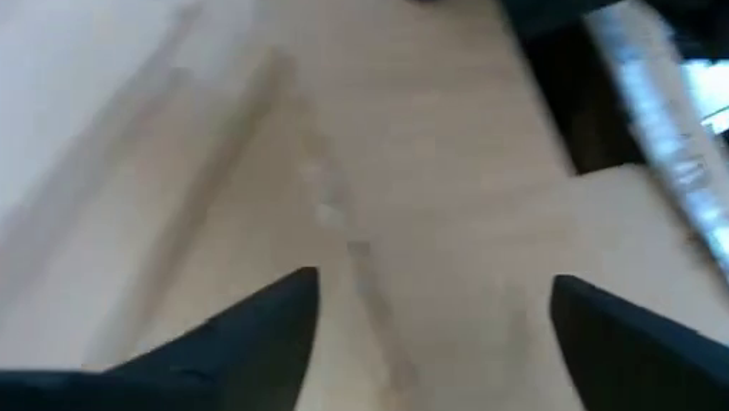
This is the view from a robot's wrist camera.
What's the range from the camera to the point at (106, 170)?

It's roughly 19.2 cm from the lens.

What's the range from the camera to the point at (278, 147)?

It's roughly 24.5 cm from the lens.

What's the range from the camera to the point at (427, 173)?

It's roughly 12.5 cm from the lens.

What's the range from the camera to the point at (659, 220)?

It's roughly 19.0 cm from the lens.

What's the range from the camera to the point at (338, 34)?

It's roughly 13.4 cm from the lens.

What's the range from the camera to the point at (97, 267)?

It's roughly 17.7 cm from the lens.

